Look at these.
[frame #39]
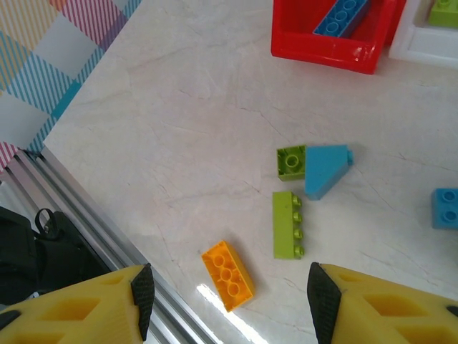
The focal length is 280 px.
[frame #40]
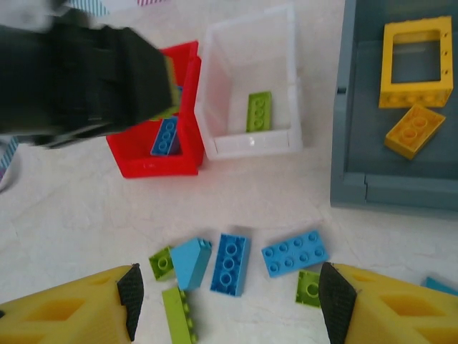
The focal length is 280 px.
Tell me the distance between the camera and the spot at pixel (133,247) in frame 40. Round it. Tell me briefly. I'd estimate 39 centimeters.
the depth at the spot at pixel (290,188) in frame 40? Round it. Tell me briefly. Roughly 34 centimeters from the viewpoint.
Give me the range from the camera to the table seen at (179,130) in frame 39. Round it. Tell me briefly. I'd estimate 40 centimeters.
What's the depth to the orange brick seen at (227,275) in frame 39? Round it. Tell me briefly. 29 centimeters from the camera.
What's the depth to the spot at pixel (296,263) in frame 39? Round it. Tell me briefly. It's about 28 centimeters away.
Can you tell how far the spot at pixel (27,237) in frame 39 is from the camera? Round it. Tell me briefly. It's about 31 centimeters away.
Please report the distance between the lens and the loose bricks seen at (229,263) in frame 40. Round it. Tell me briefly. The depth is 32 centimeters.
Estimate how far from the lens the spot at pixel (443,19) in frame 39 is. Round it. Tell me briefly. It's about 28 centimeters away.
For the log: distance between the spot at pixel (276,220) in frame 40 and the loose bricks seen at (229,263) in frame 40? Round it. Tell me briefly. 7 centimeters
